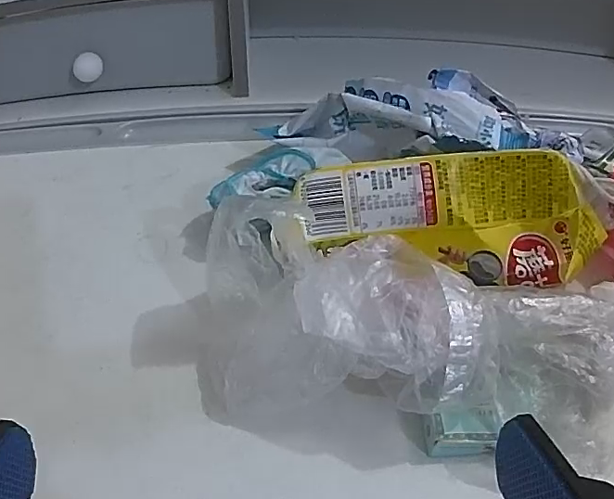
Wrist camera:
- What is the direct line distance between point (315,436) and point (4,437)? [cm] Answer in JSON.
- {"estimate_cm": 14.8}
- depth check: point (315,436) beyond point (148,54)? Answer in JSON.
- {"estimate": false}
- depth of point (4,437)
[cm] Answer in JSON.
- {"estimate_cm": 9.1}
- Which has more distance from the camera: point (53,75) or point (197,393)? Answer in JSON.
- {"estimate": "point (53,75)"}
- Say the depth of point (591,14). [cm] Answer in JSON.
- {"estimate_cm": 54.5}
